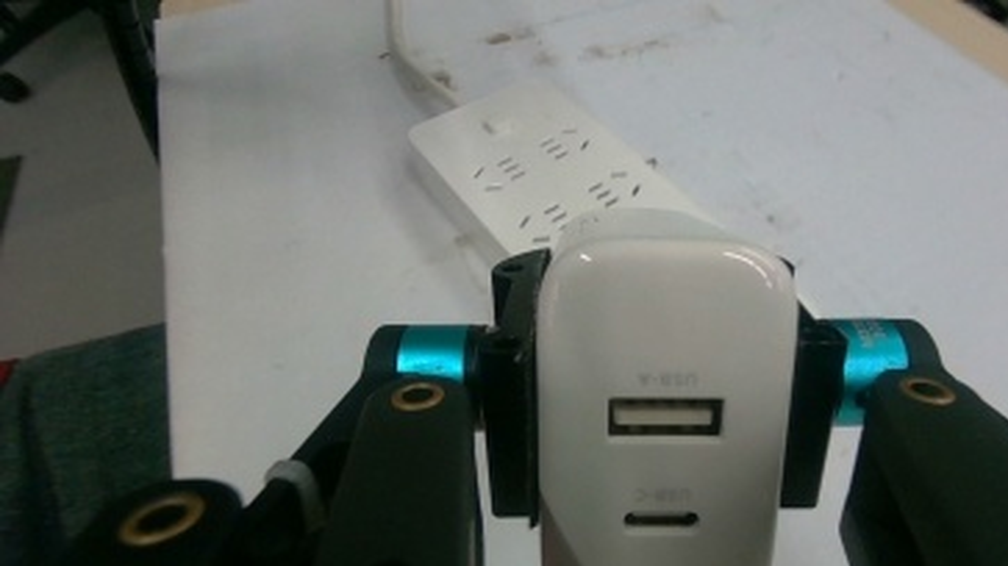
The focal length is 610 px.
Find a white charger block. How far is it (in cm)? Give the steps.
Location: (665, 428)
Edges: (540, 420), (784, 420)
Span in the image = 784 − 540 = 244 px
Actual span ≈ 3.4 cm
Distance = focal length × actual span / span in the image = 610 × 3.4 / 244 = 8.5 cm
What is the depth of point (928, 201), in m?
0.32
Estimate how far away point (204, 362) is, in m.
0.27
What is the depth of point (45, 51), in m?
1.68
